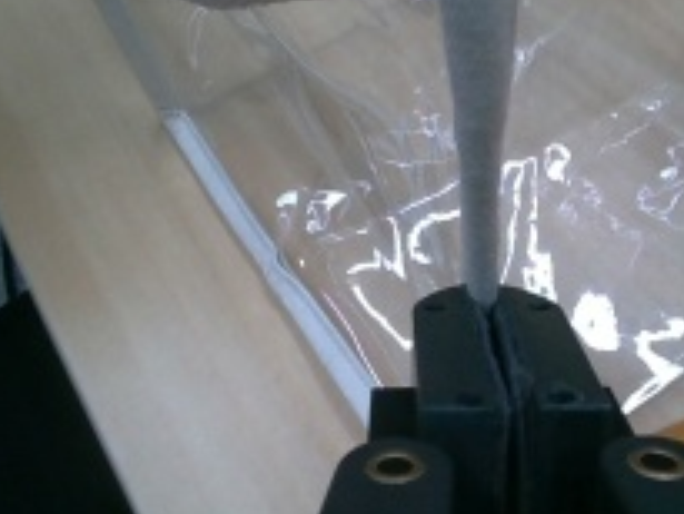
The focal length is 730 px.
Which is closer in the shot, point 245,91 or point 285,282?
point 285,282

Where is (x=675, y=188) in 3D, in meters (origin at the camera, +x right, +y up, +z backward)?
(0.120, 0.025, -0.250)

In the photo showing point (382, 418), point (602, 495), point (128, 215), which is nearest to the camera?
point (602, 495)

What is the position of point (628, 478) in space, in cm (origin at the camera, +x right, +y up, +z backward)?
(2.8, -2.2, -6.7)

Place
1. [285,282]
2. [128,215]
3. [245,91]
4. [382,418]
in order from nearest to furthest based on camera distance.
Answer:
[382,418]
[285,282]
[128,215]
[245,91]

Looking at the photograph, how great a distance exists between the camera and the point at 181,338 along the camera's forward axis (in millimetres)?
253

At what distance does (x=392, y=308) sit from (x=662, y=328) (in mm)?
89

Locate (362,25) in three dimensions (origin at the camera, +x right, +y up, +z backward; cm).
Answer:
(0.9, 9.8, -31.4)

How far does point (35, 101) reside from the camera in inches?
12.61

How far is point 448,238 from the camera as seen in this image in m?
0.26

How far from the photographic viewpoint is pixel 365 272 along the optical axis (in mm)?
254

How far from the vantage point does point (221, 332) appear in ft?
0.82

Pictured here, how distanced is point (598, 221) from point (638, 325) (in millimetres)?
41

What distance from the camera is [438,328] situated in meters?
0.10

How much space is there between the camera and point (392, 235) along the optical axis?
25.9cm

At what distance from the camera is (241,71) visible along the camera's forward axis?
311 millimetres

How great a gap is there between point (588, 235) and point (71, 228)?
19.0cm

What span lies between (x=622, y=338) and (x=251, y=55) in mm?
191

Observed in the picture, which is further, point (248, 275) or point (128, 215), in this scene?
point (128, 215)

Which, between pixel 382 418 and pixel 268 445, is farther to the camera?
pixel 268 445

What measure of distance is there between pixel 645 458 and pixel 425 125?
22.3 cm

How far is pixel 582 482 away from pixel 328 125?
229mm

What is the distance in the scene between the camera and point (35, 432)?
311mm
